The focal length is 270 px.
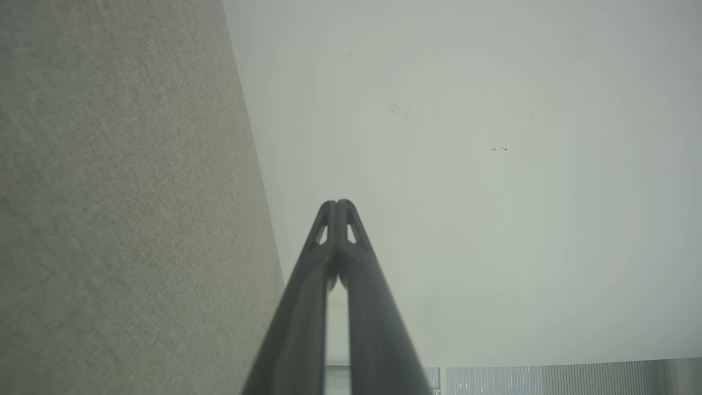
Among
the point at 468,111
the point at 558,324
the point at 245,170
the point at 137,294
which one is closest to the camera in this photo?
the point at 137,294

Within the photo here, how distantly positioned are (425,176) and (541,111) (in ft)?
0.957

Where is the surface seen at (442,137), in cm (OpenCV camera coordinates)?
(21.4, -11.9, 61.7)

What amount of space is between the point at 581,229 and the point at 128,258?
41.47 inches

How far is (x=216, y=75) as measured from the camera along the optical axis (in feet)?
0.917

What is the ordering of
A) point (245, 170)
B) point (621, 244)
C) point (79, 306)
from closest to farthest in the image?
1. point (79, 306)
2. point (245, 170)
3. point (621, 244)

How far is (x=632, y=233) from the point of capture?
2.385 ft

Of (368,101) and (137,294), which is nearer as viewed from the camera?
(137,294)

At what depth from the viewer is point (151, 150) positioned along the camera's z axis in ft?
0.598

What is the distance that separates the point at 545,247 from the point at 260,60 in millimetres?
947

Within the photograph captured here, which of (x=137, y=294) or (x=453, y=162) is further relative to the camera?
(x=453, y=162)

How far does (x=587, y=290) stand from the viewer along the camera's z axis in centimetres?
84.1

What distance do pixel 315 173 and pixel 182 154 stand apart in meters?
0.441

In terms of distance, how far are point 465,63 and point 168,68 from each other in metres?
0.519

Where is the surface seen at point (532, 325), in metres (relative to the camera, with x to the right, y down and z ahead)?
(0.641, 0.477, 0.918)

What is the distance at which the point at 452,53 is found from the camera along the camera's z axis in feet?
1.704

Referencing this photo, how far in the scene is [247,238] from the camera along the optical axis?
0.351 m

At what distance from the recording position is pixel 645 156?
65.1cm

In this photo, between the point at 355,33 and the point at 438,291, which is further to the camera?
the point at 438,291

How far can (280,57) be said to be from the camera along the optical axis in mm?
510

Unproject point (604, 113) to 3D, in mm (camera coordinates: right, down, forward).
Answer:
(592, -177, 598)

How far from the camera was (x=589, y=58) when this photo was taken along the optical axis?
0.532 meters

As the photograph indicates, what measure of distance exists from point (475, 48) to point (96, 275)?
0.625m
